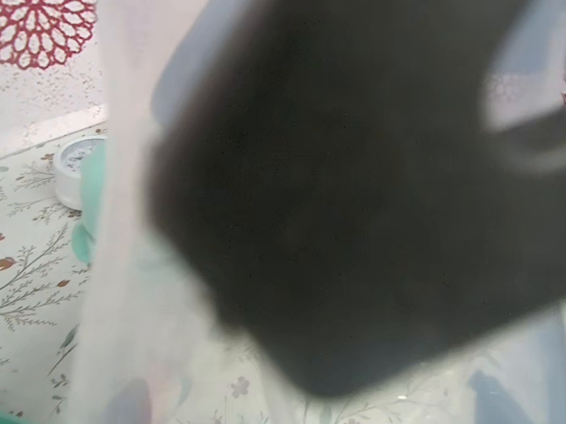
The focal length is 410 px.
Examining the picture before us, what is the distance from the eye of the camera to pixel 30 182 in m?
0.519

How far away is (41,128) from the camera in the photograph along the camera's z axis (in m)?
0.609

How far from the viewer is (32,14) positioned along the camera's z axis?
54.6cm

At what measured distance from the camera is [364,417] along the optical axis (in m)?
0.340

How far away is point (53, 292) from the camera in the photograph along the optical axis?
412 millimetres

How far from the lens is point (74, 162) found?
0.485m

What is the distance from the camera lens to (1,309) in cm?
39.5

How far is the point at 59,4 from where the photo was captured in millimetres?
561

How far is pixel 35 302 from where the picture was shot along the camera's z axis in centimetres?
40.2
